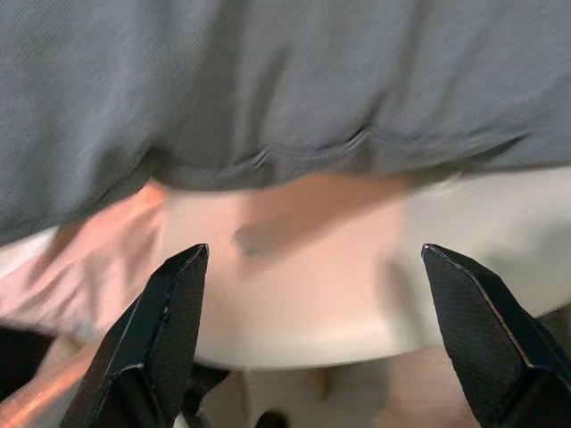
Prompt: Taking depth into account, what's the distance between the point at (499, 363) and the point at (161, 27) in cm?
Response: 10.8 cm.

Prompt: Taking depth into account, what's the distance between the point at (464, 378) and the point at (486, 329) in cm?
Response: 1.8 cm.

Prompt: Taking depth into account, what's the distance between the point at (127, 352) and the point at (176, 394) in cm?
Response: 1.7 cm.

Prompt: Tell me the distance from the viewpoint to the point at (499, 363). Give it in cm.
Response: 7.5 cm.

Prompt: Depth reading at the point at (176, 394) in cm?
Response: 7.9 cm.

Prompt: At what distance from the camera does the point at (464, 378) appear in cm?
Response: 8.9 cm.

